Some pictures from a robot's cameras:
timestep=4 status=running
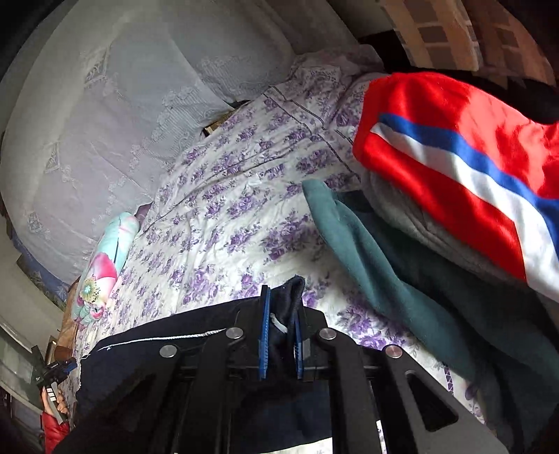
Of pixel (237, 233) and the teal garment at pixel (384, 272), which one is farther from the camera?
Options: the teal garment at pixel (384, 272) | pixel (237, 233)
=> pixel (237, 233)
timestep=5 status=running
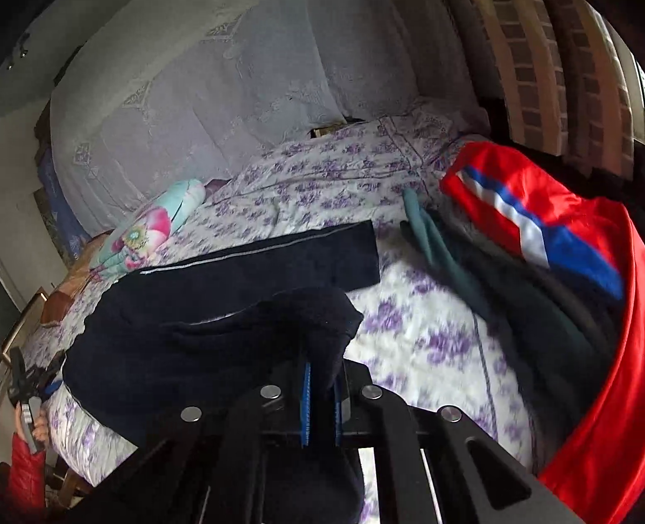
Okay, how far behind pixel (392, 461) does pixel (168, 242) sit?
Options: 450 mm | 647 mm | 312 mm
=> 647 mm
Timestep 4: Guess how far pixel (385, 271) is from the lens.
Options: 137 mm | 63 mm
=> 137 mm
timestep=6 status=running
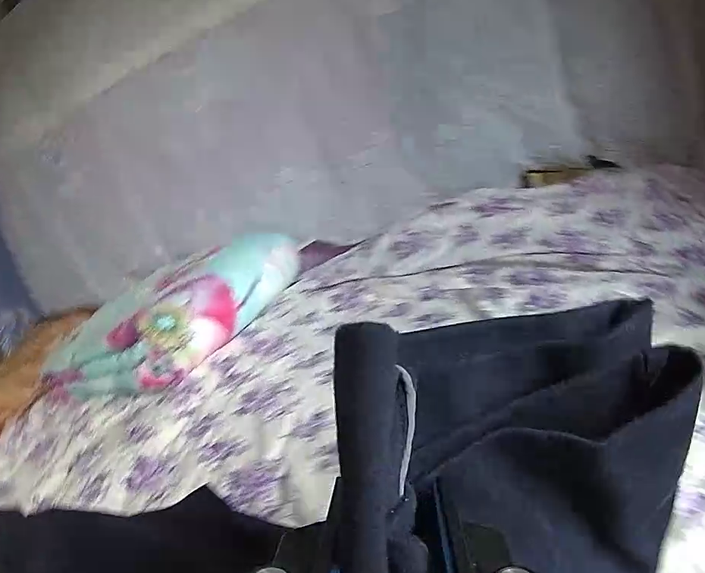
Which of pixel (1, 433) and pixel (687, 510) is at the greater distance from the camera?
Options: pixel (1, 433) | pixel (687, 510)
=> pixel (1, 433)
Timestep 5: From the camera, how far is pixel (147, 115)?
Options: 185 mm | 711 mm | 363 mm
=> 711 mm
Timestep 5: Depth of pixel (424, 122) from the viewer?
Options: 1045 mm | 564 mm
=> 564 mm
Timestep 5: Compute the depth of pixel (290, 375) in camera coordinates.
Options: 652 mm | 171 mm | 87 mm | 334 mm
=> 87 mm
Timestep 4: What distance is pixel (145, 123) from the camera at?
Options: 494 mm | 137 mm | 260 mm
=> 494 mm
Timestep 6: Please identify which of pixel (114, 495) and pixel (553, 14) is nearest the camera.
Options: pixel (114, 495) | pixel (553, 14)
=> pixel (114, 495)
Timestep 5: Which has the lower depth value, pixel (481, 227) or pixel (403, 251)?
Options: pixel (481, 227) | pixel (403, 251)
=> pixel (481, 227)
